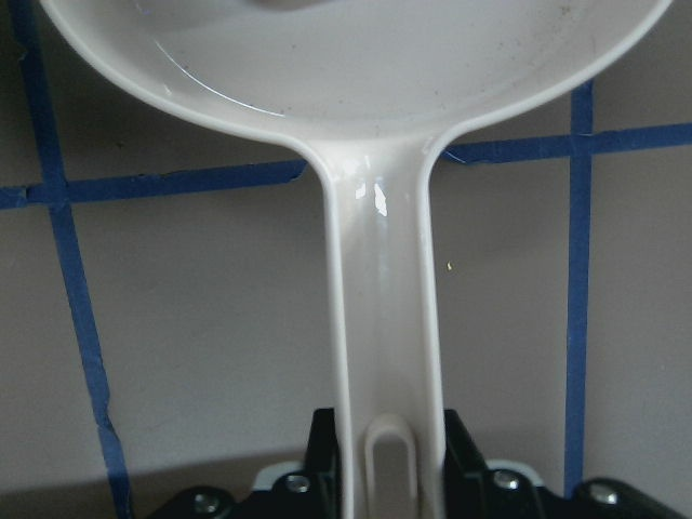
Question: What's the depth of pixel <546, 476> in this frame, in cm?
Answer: 26.3 cm.

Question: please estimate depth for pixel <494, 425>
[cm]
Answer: 25.6 cm.

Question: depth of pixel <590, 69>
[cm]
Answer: 15.2 cm.

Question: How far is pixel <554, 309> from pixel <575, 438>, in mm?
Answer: 72 mm.

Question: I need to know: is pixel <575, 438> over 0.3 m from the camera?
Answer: No.

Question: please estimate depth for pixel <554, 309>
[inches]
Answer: 9.6 in.

